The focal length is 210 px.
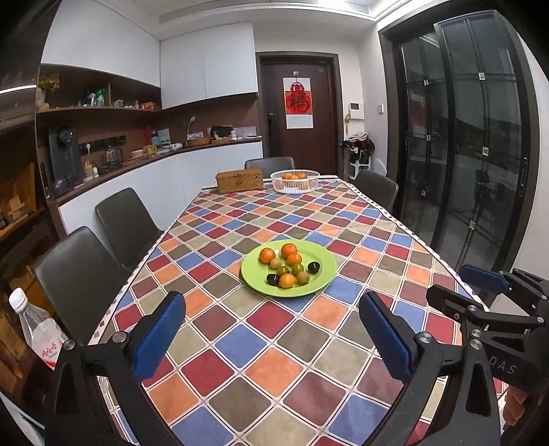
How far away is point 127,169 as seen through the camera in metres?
1.07

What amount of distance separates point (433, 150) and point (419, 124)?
297 millimetres

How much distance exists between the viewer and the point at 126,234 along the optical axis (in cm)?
93.1

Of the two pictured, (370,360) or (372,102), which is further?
(372,102)

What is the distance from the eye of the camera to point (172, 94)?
62.66 inches

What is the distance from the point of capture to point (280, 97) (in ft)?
6.89

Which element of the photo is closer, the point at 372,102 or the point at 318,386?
the point at 318,386

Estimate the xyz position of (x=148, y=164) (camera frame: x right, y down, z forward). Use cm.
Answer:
(-93.3, -51.5, 133.2)

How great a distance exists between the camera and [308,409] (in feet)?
0.66

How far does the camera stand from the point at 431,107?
3.577ft

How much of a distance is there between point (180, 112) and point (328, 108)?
1.73m

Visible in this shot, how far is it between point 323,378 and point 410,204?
2.00 metres

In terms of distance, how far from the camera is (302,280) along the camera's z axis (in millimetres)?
419

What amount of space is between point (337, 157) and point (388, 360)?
8.493 ft

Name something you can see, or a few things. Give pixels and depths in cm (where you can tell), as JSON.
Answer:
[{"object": "green plate", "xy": [323, 264], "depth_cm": 47.0}, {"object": "woven box", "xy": [239, 181], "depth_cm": 107.6}, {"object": "water bottle", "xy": [38, 329]}, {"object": "white slatted basket", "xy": [294, 185], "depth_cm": 96.2}, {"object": "checkered cloth", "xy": [275, 360], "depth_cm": 28.0}]

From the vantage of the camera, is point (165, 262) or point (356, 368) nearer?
point (356, 368)

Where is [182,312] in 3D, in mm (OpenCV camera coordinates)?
(-52, 46, 109)

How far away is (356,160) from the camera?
2059 millimetres
